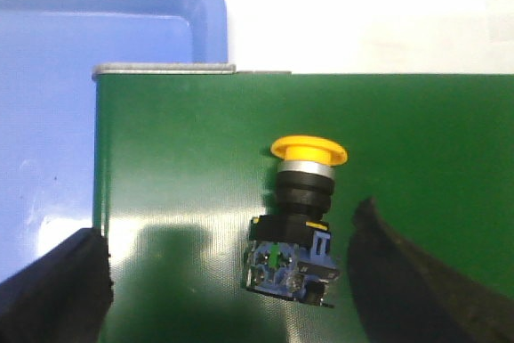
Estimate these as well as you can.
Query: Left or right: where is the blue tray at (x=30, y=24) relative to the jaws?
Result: left
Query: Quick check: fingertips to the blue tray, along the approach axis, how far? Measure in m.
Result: 0.211 meters
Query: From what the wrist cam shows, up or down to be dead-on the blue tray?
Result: up
